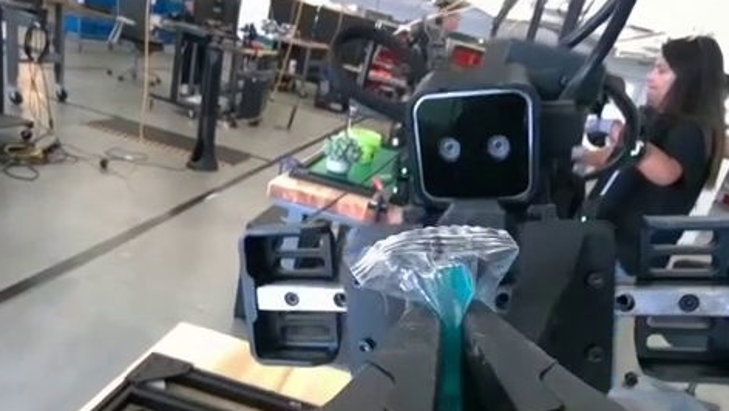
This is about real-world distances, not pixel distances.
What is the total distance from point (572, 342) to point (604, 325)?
0.039 feet

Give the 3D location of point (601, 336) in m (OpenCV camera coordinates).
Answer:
(0.077, 0.042, 0.154)

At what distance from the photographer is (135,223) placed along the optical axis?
10.280 ft

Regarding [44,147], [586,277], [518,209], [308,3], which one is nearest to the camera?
[586,277]

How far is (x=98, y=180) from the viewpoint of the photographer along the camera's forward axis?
11.918 ft

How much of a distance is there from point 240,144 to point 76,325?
3.465 m

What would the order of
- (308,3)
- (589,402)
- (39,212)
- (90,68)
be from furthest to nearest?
(90,68) → (308,3) → (39,212) → (589,402)

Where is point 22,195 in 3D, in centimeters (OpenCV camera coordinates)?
(-205.7, -5.3, 316.4)

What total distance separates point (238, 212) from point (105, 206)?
2.717 ft

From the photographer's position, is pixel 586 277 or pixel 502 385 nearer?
pixel 502 385

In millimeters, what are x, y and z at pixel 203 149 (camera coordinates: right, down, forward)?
(-1393, -482, 4508)

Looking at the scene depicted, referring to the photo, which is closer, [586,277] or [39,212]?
[586,277]

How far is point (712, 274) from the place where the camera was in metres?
0.167

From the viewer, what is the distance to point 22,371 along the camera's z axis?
1810 mm

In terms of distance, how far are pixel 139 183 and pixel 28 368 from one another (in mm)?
2138

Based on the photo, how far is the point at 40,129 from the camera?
400.5 cm

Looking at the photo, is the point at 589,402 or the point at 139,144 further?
the point at 139,144

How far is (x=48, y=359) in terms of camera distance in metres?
1.893

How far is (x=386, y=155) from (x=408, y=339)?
199.0 cm

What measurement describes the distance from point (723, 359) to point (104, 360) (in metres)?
2.165

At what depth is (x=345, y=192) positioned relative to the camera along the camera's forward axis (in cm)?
167.4

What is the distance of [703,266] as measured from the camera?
0.557 feet

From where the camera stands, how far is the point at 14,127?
3711mm
